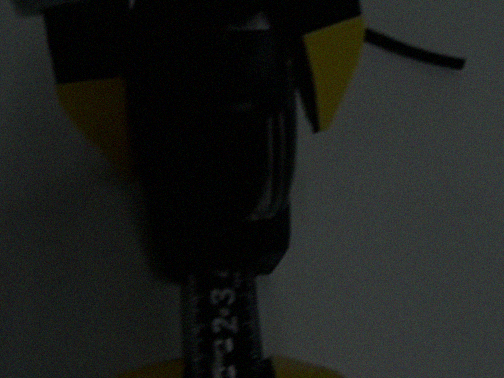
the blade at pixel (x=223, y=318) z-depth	12.0 centimeters
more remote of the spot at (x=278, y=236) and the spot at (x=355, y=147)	the spot at (x=355, y=147)
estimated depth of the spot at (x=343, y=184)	16.8 centimeters
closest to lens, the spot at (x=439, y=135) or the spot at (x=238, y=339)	the spot at (x=238, y=339)
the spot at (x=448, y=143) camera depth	18.1 centimeters
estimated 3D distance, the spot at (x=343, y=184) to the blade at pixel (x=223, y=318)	8.0 centimeters
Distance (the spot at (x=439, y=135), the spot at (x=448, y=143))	0.6 centimeters
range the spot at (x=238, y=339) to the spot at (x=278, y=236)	3.5 centimeters
